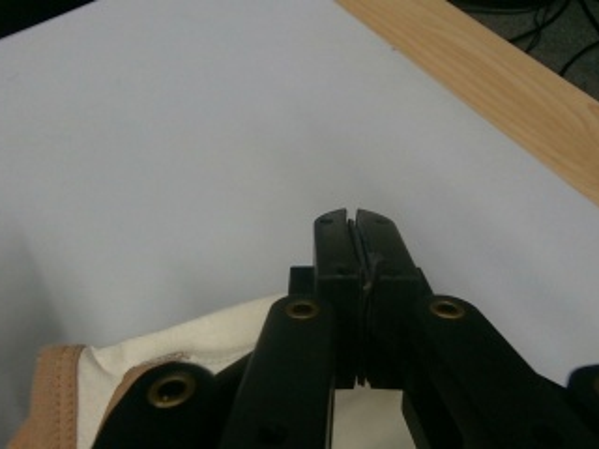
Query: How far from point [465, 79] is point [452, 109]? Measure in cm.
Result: approximately 6.0 cm
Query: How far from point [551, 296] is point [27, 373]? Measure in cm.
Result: approximately 26.4 cm
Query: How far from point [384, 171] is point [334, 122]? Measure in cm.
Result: approximately 5.0 cm
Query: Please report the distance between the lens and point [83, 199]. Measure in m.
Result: approximately 0.248 m
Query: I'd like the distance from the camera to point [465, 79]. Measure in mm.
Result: approximately 311 mm
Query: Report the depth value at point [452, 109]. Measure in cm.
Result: approximately 27.0 cm
